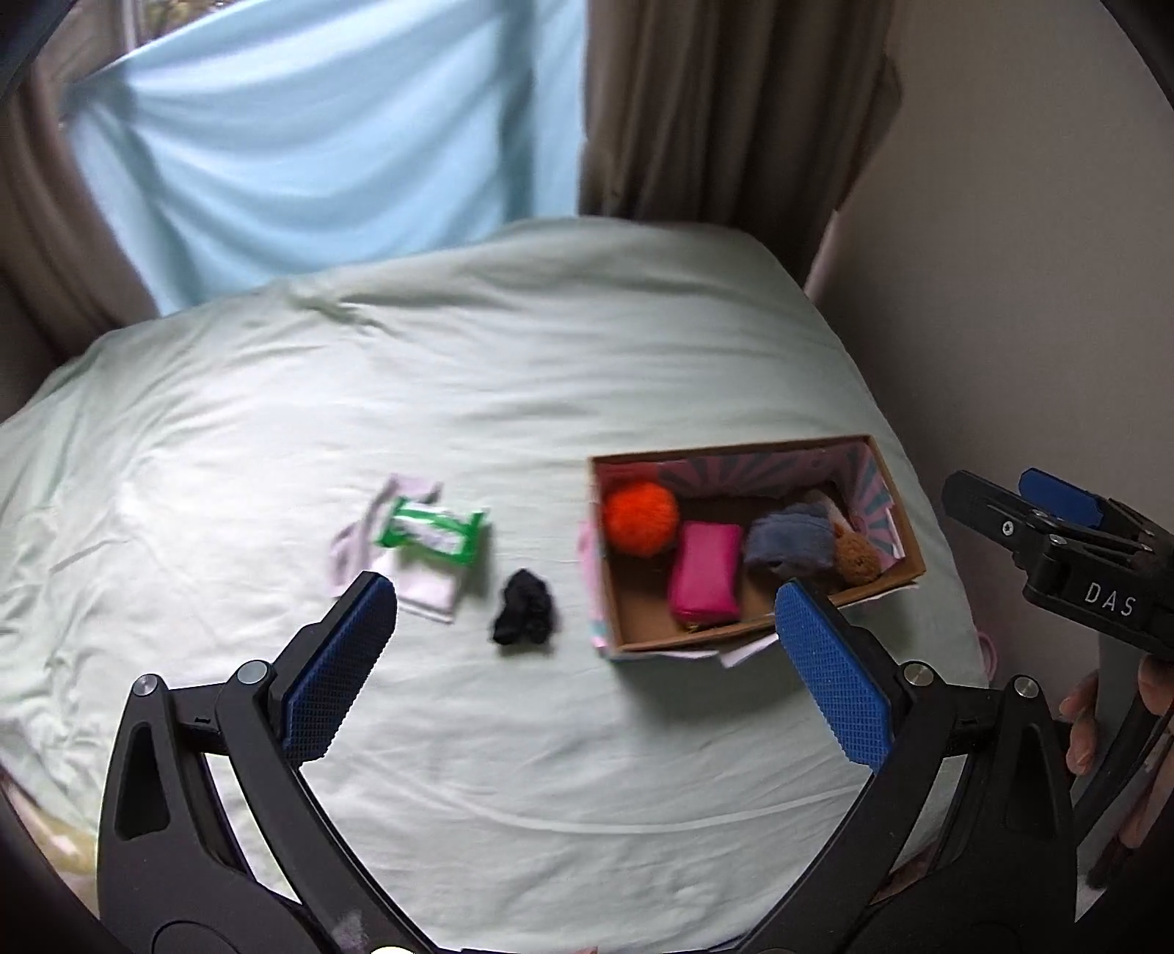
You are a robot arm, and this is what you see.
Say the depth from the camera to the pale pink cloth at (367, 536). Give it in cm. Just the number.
42.2
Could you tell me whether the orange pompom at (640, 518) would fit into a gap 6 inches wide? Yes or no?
yes
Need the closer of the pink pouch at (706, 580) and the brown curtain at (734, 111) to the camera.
pink pouch
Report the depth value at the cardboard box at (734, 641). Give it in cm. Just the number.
31.7
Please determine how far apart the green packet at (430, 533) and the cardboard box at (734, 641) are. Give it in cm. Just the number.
27.7
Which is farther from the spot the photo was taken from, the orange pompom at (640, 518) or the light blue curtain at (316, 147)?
light blue curtain
